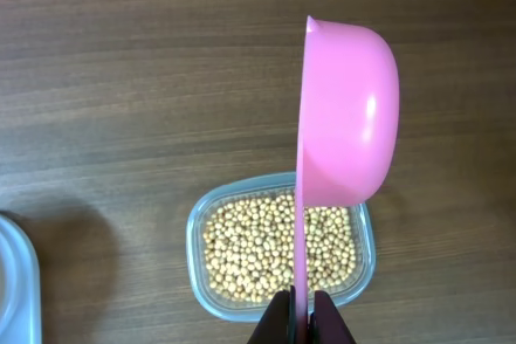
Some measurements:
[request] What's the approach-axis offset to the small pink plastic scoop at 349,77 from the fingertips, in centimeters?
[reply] Along the tool axis, the small pink plastic scoop at 349,77 sits beyond the tool tip by 4.1 cm.
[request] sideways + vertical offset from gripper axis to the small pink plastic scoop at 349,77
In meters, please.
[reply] The alignment correction needed for the small pink plastic scoop at 349,77 in the gripper frame is 0.014 m to the right and 0.050 m up.
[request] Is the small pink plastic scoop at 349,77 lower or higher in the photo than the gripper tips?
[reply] The small pink plastic scoop at 349,77 is higher in the photo.
